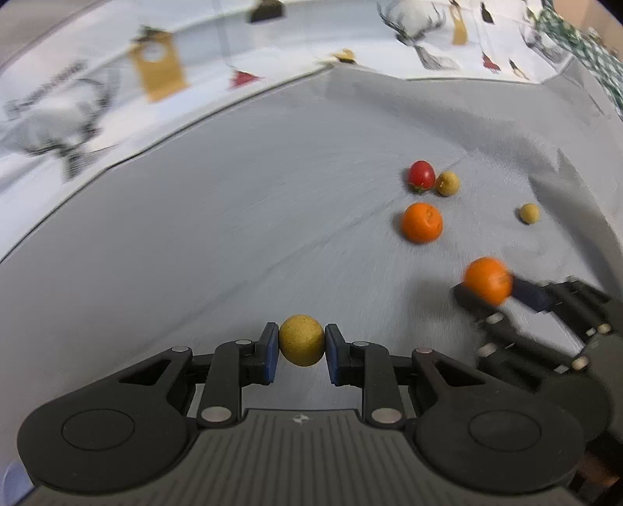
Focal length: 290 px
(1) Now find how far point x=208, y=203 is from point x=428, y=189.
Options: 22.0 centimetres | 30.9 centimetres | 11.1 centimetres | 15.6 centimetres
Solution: 22.0 centimetres
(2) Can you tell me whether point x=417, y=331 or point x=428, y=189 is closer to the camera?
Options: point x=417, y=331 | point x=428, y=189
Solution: point x=417, y=331
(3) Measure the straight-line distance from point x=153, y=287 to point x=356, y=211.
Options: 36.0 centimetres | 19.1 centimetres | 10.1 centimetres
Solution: 19.1 centimetres
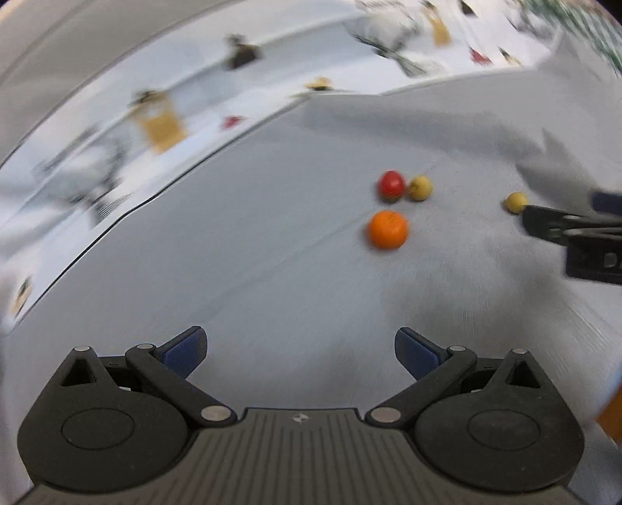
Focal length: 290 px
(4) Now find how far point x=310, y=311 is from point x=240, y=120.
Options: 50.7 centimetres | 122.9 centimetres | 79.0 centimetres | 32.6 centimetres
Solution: 32.6 centimetres
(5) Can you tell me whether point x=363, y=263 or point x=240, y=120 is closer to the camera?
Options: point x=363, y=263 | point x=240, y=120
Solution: point x=363, y=263
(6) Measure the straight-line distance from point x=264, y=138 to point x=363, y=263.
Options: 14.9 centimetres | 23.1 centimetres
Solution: 23.1 centimetres
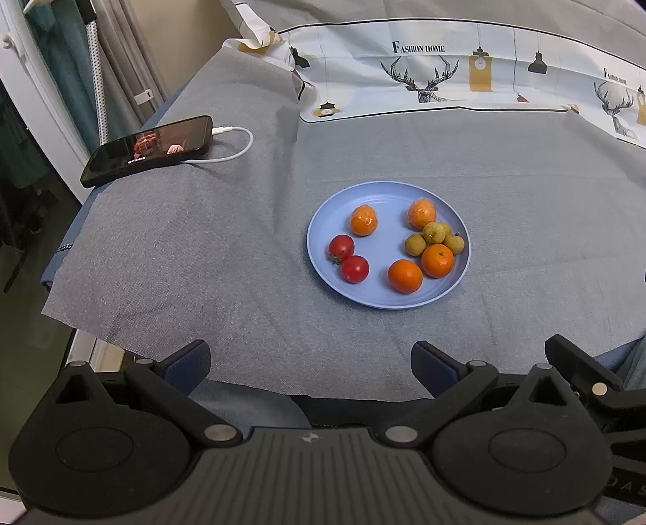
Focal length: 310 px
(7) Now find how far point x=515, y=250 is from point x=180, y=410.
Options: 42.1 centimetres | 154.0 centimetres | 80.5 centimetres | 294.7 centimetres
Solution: 42.1 centimetres
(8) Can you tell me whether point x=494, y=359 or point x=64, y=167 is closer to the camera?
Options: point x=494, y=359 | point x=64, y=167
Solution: point x=494, y=359
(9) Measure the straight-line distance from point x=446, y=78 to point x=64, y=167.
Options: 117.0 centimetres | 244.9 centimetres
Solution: 117.0 centimetres
